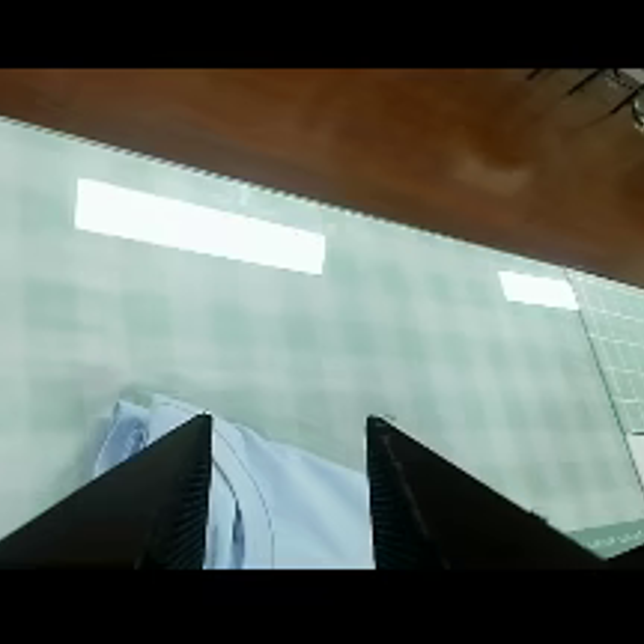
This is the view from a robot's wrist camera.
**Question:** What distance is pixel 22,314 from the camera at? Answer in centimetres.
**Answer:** 50.1 cm

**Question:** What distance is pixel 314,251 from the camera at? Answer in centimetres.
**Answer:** 73.3 cm

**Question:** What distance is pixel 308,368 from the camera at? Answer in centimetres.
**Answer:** 66.1 cm

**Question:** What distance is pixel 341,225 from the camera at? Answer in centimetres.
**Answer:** 78.0 cm

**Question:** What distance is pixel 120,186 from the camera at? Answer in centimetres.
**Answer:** 60.6 cm

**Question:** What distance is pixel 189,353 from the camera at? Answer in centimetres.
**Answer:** 58.1 cm

